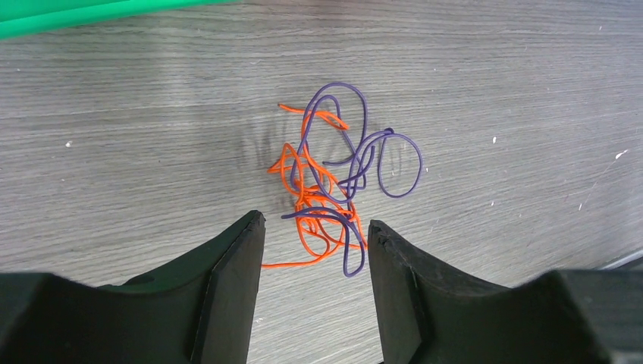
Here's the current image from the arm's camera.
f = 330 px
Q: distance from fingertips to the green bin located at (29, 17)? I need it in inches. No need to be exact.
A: 5 in
